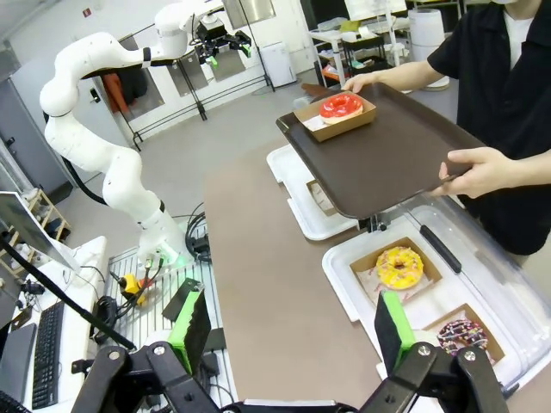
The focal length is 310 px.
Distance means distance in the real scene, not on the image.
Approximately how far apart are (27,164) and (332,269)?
435.3cm

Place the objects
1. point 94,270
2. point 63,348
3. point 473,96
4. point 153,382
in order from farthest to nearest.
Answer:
point 94,270 → point 63,348 → point 473,96 → point 153,382

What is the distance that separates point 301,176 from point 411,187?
19.36 inches

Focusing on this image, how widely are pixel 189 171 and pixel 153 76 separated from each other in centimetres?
163.8

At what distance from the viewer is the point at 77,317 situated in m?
0.901

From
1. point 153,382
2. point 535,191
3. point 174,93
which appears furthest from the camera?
point 174,93

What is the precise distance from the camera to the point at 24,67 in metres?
2.630

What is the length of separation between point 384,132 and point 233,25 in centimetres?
353.7

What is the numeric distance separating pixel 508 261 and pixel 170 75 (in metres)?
3.976

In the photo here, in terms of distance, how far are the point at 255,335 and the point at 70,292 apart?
83.9 cm

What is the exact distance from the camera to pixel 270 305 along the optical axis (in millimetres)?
651

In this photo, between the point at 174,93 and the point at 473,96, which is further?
the point at 174,93

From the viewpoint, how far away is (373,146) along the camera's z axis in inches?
22.01

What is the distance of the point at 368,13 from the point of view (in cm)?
248.1

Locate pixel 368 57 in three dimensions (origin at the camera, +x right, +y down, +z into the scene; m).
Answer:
(0.938, -1.611, 2.875)

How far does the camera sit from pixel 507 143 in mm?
475

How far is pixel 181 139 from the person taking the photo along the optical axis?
11.420 feet

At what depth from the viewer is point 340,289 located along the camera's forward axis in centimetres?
60.0

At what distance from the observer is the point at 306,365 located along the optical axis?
1.746ft

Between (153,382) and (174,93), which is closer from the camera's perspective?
(153,382)

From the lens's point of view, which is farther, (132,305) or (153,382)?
(132,305)

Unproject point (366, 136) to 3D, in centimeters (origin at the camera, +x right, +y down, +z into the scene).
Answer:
(17.6, -15.2, 59.1)

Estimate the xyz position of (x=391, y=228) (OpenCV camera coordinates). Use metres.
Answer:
(0.257, 0.033, 0.675)
